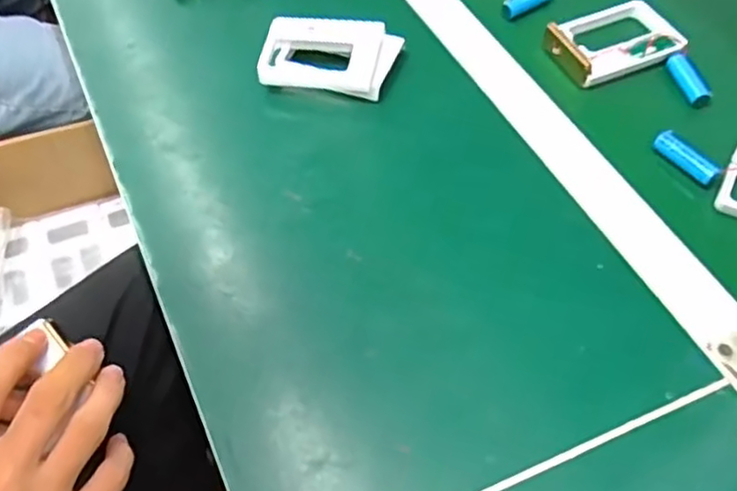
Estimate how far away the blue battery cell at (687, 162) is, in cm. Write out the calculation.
Opposite edges: (656, 135), (715, 180)
Actual size ~ 5.4 cm
Apparent size = sqrt((715 - 656)**2 + (180 - 135)**2) = 74 px
Focal length ~ 680 px
Depth = focal length * actual size / apparent size = 680 * 5.4 / 74 = 49.6 cm
